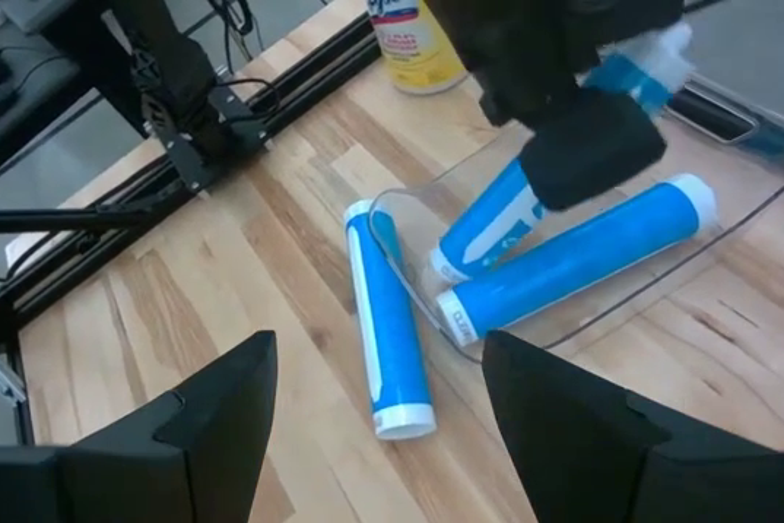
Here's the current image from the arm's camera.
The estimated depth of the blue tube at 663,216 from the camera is 35.6 cm.
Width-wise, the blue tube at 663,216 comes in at 4.5 cm.
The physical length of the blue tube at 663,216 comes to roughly 22.1 cm.
